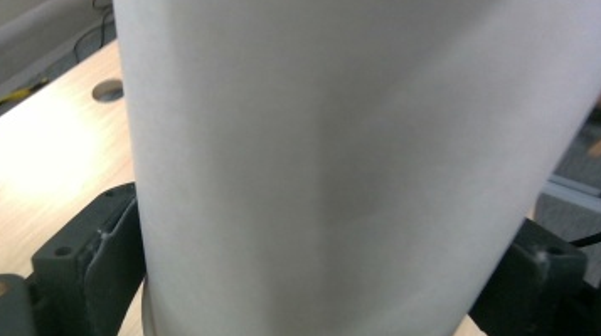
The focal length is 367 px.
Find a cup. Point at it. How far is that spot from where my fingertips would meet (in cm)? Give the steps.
Where the fingertips would meet: at (284, 202), depth ~ 11.4 cm
Cup: at (334, 170), depth ~ 4.9 cm
Forward = object depth - fingertip depth = 4.9 - 11.4 = -6.5 cm
Right of the fingertips ~ 0.1 cm
Down from the fingertips ~ -0.8 cm
Total distance = sqrt(forward**2 + right**2 + down**2) = sqrt((-6.5)**2 + 0.1**2 + (-0.8)**2) = 6.5 cm
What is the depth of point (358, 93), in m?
0.044
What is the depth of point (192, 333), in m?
0.070
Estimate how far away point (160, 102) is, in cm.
5.2
